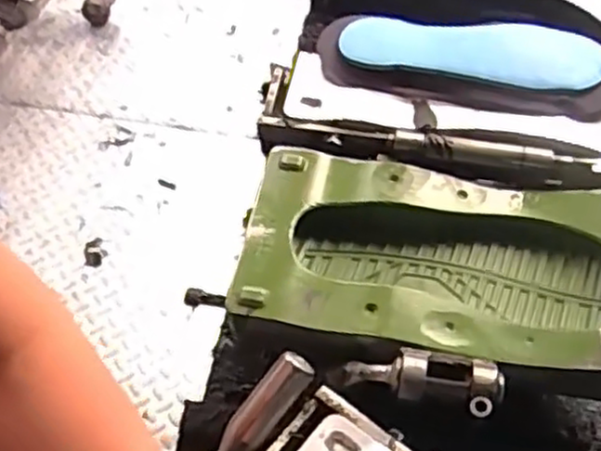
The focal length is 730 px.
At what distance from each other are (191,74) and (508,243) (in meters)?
1.42

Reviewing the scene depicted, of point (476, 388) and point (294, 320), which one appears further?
point (294, 320)

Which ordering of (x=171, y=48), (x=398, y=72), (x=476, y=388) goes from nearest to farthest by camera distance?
(x=476, y=388) < (x=398, y=72) < (x=171, y=48)

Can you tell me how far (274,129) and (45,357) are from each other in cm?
39.0

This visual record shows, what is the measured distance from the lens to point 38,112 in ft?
5.97

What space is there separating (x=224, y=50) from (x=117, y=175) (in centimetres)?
47.2

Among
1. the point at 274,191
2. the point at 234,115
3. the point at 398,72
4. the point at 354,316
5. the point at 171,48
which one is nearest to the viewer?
the point at 354,316

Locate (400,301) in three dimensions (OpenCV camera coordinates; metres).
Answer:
(0.077, 0.058, 0.550)

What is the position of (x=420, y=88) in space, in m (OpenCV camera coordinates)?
(0.112, -0.128, 0.672)

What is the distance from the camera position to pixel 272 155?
0.64 metres

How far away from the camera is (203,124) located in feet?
5.87

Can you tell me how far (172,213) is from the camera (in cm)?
164.1

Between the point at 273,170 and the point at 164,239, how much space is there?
1.03 meters

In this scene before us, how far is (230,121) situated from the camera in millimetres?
1781

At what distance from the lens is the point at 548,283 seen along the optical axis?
0.59m

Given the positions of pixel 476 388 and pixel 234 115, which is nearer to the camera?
pixel 476 388

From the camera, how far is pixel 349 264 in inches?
24.19

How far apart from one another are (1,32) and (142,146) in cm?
40.9

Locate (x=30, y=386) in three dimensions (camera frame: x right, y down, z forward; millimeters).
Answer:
(-111, 67, 311)

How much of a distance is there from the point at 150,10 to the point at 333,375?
172.7cm

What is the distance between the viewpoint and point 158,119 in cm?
180.6

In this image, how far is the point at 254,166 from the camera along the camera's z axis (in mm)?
1692
